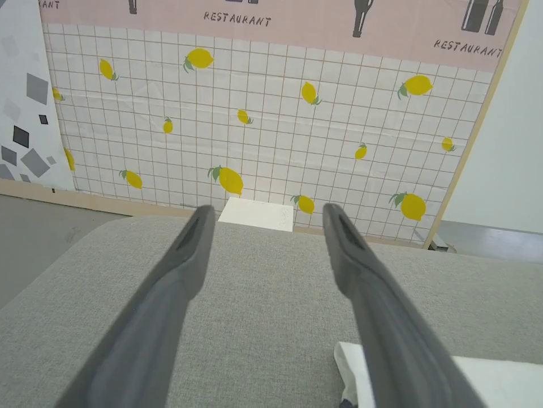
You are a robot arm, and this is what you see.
Q1. Estimate, in the real 3D scene, the distance from the spot at column 101, row 306 to the spot at column 535, row 76. Tell me briefly.
A1. My estimate is 1.274m.

Q2. By how much does the camera's distance to the spot at column 198, row 124 exceed its distance to the spot at column 101, row 306? Tell me briefly.
A2. About 0.577m further away.

Q3. Distance from camera: which is greater, the shirt at pixel column 518, row 379 or the spot at column 128, row 213? Tell me briefly.
A3. That's the spot at column 128, row 213.

